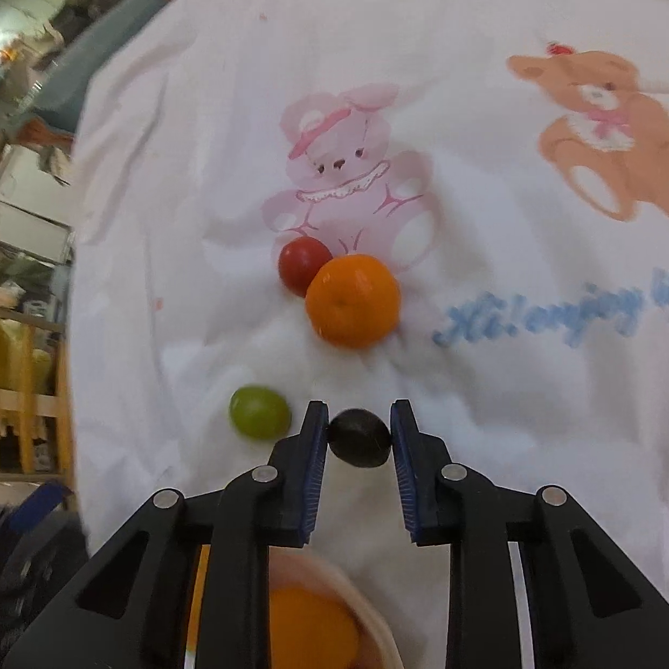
Grasp planning: width of the orange at pixel x=352, y=297?
A. 4.2 centimetres
B. 6.4 centimetres
Answer: A. 4.2 centimetres
Distance of the red fruit at pixel x=302, y=259 from the lens?
A. 125.3 centimetres
B. 16.5 centimetres
C. 32.4 centimetres
D. 63.7 centimetres
Answer: B. 16.5 centimetres
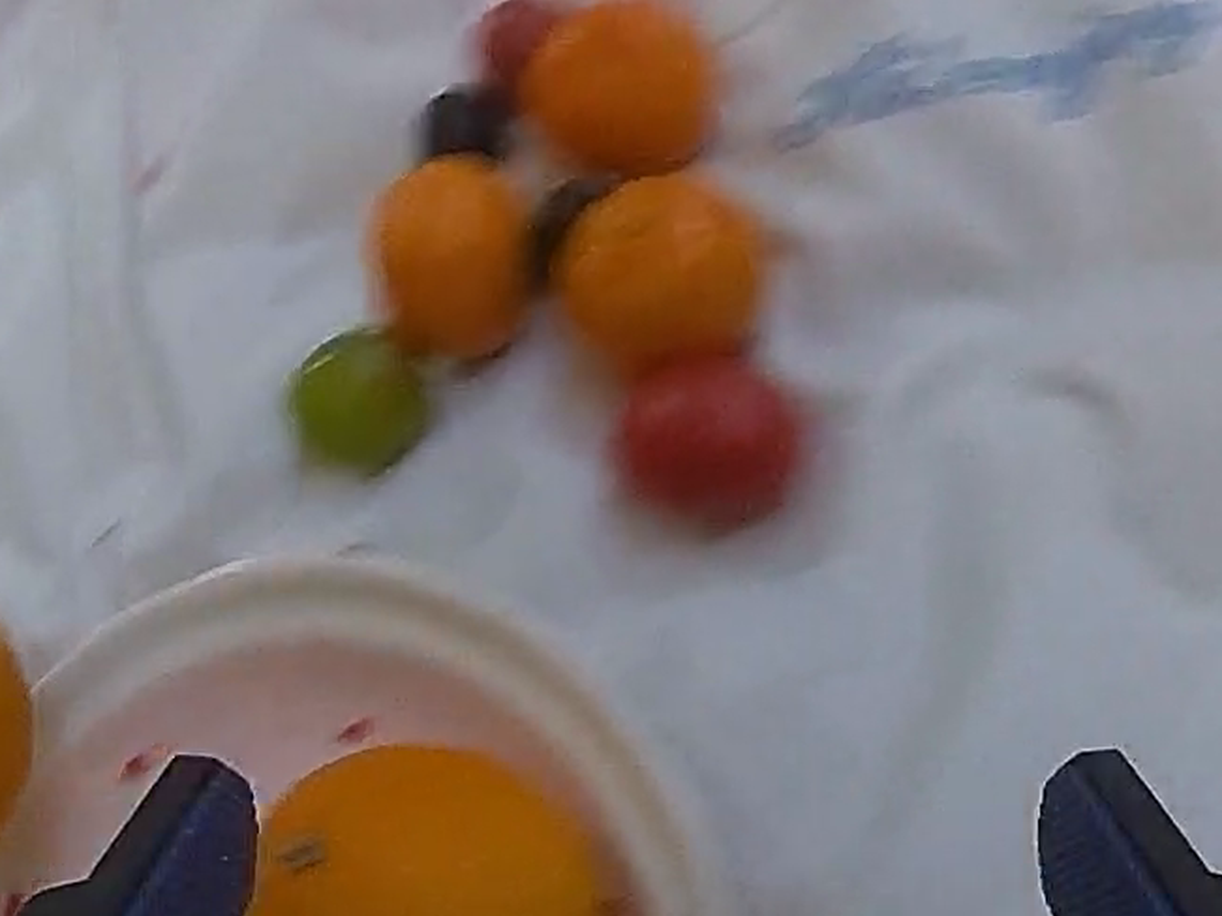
Grasp planning: width of the red fruit at pixel x=708, y=436?
A. 0.9 centimetres
B. 3.6 centimetres
C. 7.3 centimetres
D. 1.8 centimetres
Answer: B. 3.6 centimetres
Distance of the orange at pixel x=427, y=901 from the lens?
A. 11.8 centimetres
B. 16.7 centimetres
Answer: B. 16.7 centimetres
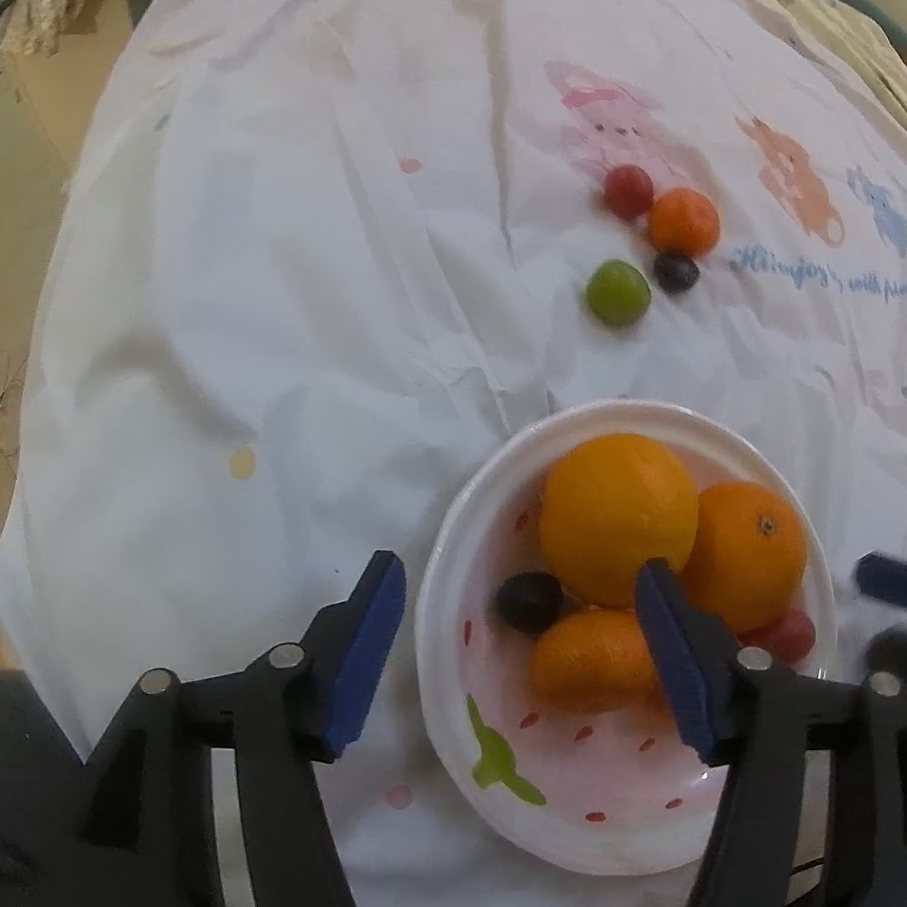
Grasp planning: width of the green fruit at pixel x=620, y=296?
A. 1.7 centimetres
B. 1.0 centimetres
C. 3.1 centimetres
Answer: C. 3.1 centimetres
Distance of the green fruit at pixel x=620, y=296 from the lens?
A. 56.6 centimetres
B. 21.2 centimetres
C. 92.6 centimetres
D. 34.6 centimetres
Answer: B. 21.2 centimetres
